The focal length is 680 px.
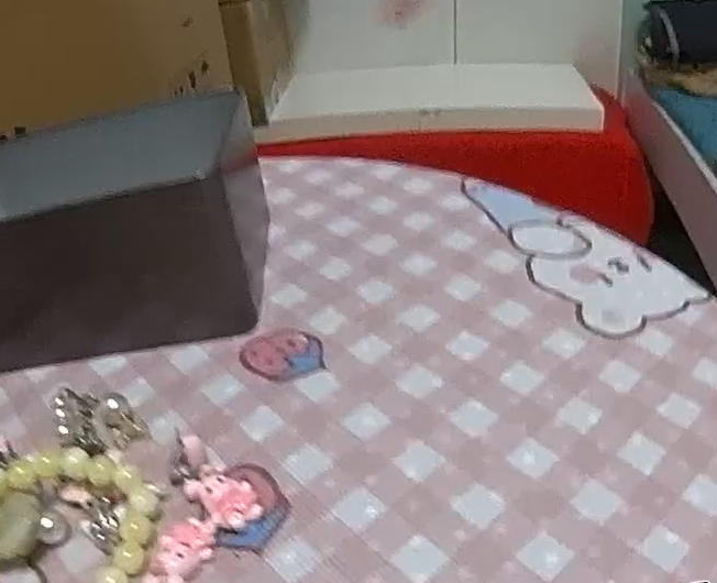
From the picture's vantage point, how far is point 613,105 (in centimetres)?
144.7

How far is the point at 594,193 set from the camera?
1280 mm

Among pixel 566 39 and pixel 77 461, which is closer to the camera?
pixel 77 461

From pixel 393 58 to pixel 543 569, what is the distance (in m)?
1.50

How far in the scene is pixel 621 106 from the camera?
1.46 m

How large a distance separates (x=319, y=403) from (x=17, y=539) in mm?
109

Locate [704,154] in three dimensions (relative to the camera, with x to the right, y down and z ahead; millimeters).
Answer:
(576, -254, 1037)

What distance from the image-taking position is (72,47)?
0.80 m

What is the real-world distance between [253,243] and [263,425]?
0.08 metres

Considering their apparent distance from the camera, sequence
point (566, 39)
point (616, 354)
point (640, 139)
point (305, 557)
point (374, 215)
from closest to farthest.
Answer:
point (305, 557)
point (616, 354)
point (374, 215)
point (640, 139)
point (566, 39)

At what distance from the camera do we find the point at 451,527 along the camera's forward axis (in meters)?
0.18

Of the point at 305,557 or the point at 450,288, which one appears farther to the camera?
the point at 450,288

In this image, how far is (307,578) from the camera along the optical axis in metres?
0.17

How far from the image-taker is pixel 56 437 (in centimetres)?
22.8

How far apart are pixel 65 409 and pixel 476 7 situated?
1435mm

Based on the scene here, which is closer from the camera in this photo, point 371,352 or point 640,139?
point 371,352

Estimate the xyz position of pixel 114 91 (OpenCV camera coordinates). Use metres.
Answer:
(-0.319, -0.274, 0.838)

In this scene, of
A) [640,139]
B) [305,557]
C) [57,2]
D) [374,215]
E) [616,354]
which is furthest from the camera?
[640,139]

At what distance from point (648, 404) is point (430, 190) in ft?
0.54

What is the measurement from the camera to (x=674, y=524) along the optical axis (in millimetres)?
170

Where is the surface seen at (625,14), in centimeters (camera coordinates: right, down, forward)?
(58.6, -65.4, 138.2)

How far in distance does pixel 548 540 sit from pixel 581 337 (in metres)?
0.09

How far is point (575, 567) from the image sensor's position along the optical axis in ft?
0.54
